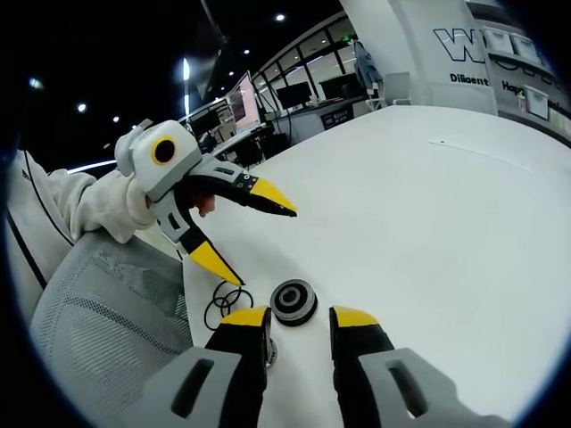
Q1. Distance of the surface at (417, 147) from the lens?
(A) 1.1 feet
(B) 1.9 feet
(C) 0.4 feet
(D) 0.6 feet
A1. A

Q2. Depth check: is the surface at (328, 111) in front of the surface at (268, 188) from the camera's point of view?
(A) Yes
(B) No
A2. B

Q3. Please identify which of the surface at (191, 156) and the surface at (219, 95) is nearest the camera.
(A) the surface at (191, 156)
(B) the surface at (219, 95)
A3. A

Q4. Please give distance of the surface at (295, 120) from the surface at (328, 111).
(A) 3.1 feet
(B) 1.6 feet
A4. B

Q5. Judging by depth only, is the surface at (210, 107) nearer to the viewer than the surface at (295, 120)?
(A) No
(B) Yes
A5. A

